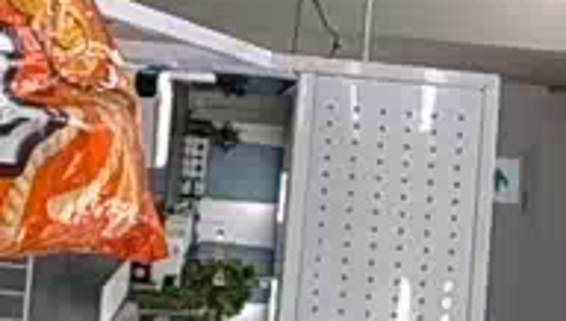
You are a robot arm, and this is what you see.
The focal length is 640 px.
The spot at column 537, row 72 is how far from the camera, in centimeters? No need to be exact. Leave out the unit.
270
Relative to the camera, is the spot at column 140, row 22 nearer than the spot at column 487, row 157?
Yes.
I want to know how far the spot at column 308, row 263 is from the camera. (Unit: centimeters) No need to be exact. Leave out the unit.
62
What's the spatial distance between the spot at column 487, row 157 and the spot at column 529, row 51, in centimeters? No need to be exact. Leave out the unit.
187
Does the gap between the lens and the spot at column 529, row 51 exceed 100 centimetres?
Yes.
